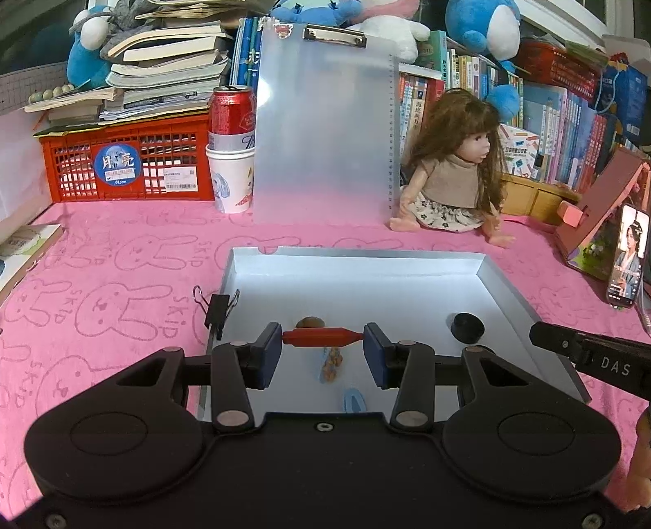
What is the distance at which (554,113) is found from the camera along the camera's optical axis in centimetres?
45.1

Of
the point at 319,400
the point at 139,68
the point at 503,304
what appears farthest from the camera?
the point at 139,68

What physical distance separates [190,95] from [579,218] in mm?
687

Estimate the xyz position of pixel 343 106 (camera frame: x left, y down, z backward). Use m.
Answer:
(-0.028, -0.239, -0.421)

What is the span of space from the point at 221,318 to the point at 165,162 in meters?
0.351

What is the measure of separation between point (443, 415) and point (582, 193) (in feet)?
2.499

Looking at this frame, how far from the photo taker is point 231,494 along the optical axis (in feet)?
0.129

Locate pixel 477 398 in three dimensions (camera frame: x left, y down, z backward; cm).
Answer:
(-3.7, 3.3, -6.3)

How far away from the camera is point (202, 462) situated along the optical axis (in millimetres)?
46

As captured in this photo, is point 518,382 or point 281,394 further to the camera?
point 281,394

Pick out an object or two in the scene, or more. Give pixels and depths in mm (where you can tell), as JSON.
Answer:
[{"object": "upright clipboard", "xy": [326, 129], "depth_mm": 424}, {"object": "brown nut", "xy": [311, 323]}, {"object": "paper cup", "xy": [233, 147], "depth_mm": 378}, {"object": "speckled pebble", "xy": [331, 363], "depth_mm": 227}, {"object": "blue clip", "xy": [354, 401], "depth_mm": 202}, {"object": "shallow white tray", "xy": [359, 260], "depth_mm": 328}]

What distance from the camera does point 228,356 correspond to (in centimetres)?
9.0

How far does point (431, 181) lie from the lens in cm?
46.2

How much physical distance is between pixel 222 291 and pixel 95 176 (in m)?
0.421

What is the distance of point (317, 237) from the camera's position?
1.334 ft

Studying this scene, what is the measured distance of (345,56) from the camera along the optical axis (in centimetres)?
39.6

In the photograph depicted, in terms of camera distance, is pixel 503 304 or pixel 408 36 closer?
pixel 503 304

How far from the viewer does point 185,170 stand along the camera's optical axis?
44.6 cm
